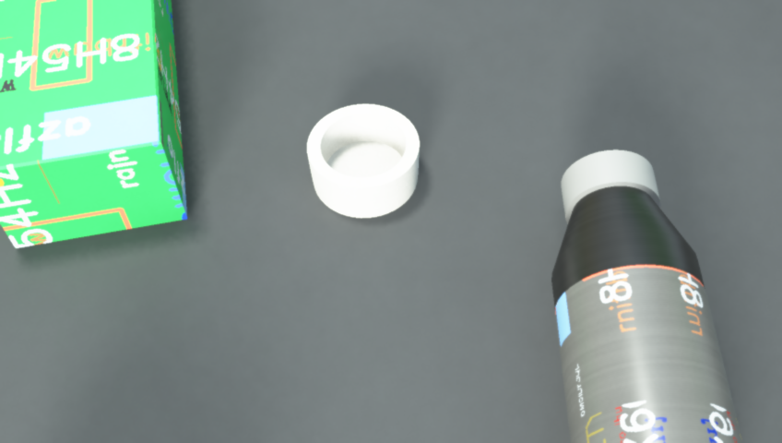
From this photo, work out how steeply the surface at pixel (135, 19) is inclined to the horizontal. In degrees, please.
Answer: Approximately 0 degrees
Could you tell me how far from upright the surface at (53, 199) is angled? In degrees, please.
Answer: Approximately 0 degrees
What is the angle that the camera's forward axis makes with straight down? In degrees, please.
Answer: Approximately 37 degrees
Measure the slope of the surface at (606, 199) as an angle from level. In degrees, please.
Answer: Approximately 28 degrees
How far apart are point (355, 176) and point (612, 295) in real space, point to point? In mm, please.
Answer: Approximately 114mm
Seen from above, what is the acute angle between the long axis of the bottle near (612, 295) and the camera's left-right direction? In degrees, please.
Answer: Approximately 90 degrees
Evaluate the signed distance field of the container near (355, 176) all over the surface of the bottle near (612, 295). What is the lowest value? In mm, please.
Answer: Approximately 50mm
